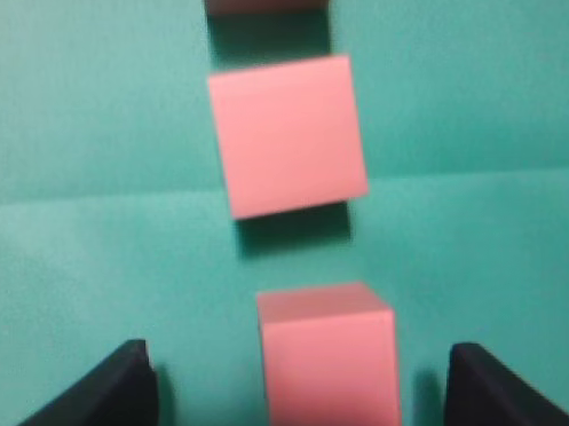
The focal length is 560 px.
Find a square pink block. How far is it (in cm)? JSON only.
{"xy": [330, 354], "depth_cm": 12.4}
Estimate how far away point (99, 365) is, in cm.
9.8
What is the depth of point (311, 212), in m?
0.150
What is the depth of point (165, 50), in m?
0.141
